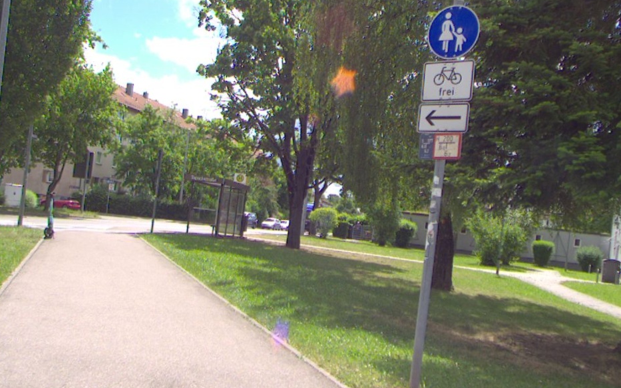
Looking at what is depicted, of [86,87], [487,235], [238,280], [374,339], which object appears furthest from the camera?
[86,87]

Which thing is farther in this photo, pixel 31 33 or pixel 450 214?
pixel 450 214

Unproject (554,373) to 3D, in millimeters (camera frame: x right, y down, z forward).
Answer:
(2711, 1922, 7333)

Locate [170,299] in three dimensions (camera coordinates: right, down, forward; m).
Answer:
(-1.87, 1.36, 8.60)

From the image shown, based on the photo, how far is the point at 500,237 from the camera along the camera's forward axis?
37847 mm

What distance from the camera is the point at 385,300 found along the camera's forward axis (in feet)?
43.1

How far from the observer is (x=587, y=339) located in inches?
452

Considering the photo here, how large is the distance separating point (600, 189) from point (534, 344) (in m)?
3.85

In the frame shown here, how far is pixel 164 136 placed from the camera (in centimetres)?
6625

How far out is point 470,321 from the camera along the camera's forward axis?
1148cm

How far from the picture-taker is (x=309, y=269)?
59.9ft

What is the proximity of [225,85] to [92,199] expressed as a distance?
1570 inches

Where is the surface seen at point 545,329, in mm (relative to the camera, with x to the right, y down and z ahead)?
(4291, 2396, 12121)

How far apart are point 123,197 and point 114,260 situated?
53443 millimetres

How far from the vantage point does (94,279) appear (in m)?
9.88

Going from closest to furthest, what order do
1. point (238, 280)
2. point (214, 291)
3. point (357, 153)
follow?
point (214, 291) → point (238, 280) → point (357, 153)

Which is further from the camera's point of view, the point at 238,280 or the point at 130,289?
the point at 238,280

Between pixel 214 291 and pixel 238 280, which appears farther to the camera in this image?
pixel 238 280

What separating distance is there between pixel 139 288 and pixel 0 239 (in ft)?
22.0

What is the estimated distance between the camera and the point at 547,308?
54.9 ft

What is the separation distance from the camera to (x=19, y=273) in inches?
382

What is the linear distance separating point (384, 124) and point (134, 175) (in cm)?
5269

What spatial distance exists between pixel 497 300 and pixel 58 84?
12.6m
